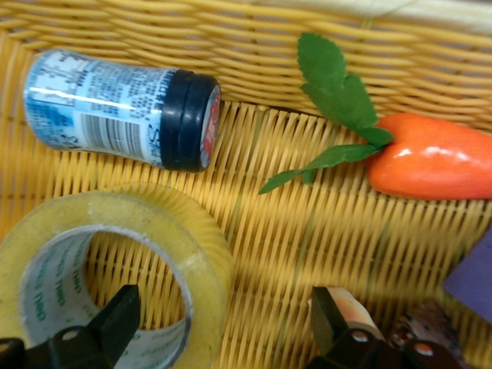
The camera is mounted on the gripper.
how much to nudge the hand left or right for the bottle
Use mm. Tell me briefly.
About 46 mm left.
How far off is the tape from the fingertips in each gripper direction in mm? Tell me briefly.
Go 11 mm left, 30 mm up and 24 mm back.
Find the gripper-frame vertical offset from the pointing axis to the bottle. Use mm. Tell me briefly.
You need 97 mm up.
